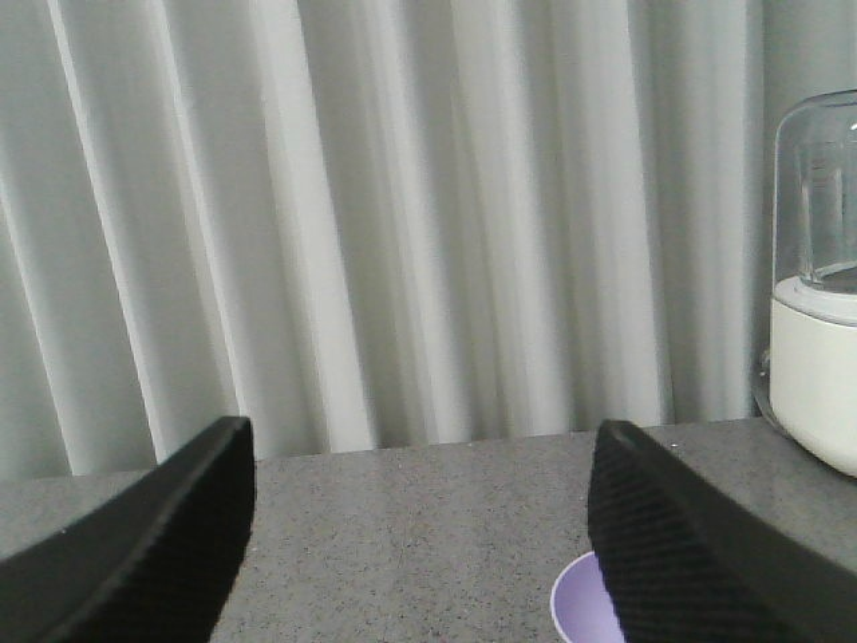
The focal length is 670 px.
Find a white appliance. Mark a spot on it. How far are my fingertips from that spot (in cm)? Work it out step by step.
Where the fingertips would meet: pixel (429, 467), depth ≈ 12.0 cm
White appliance: pixel (813, 304), depth ≈ 64.7 cm
Forward = object depth - fingertip depth = 64.7 - 12.0 = 52.7 cm
Right of the fingertips ≈ 37.0 cm
Down from the fingertips ≈ -2.6 cm
Total distance = sqrt(forward^2 + right^2 + down^2) = sqrt(52.7^2 + 37.0^2 + (-2.6)^2) = 64.4 cm
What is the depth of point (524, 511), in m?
0.682
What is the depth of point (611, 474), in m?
0.110
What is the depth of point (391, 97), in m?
0.751
